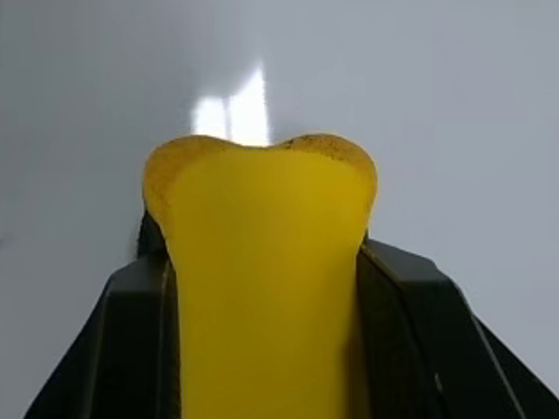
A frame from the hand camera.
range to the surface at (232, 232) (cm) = 9
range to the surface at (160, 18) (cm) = 14
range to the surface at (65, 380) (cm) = 7
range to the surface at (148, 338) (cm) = 7
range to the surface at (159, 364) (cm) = 7
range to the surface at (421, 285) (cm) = 9
